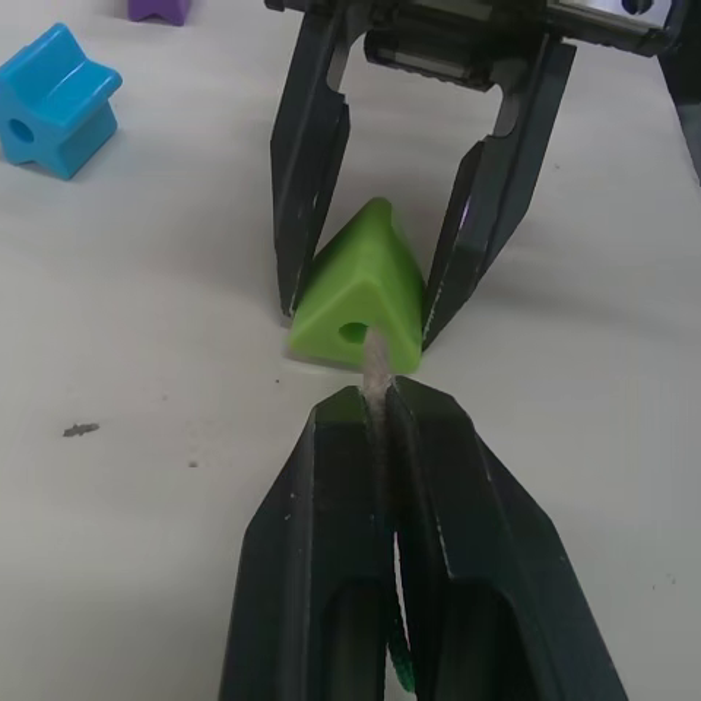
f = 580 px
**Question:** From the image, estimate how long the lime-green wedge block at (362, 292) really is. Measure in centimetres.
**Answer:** 4.3 cm

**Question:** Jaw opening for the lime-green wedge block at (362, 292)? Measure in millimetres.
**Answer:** 28 mm

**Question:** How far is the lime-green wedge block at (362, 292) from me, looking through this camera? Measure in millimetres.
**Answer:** 125 mm

